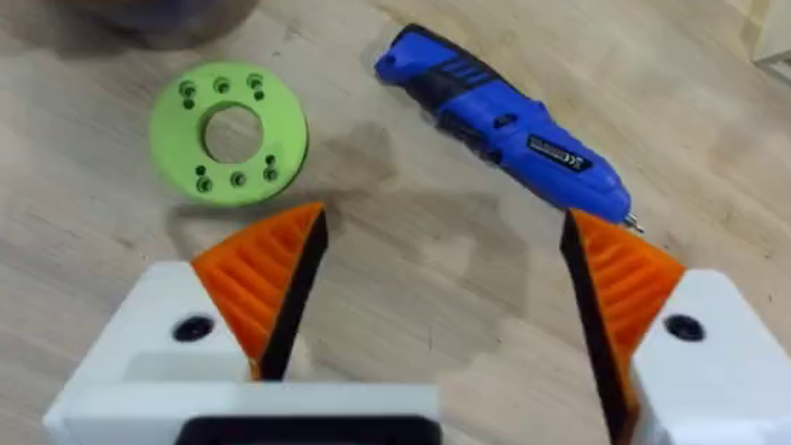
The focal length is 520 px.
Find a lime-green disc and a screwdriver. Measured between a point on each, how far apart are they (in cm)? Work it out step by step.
Lime-green disc: pixel (231, 135), depth ≈ 32.1 cm
Screwdriver: pixel (507, 127), depth ≈ 33.6 cm
Difference across the image ≈ 17.2 cm
Depth difference = 33.6 − 32.1 = 1.5 cm
Total distance = √(difference across the image² + depth difference²) = √(17.2² + 1.5²) = 17.3 cm
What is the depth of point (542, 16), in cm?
39.0
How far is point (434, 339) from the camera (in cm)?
36.0
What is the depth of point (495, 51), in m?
0.38
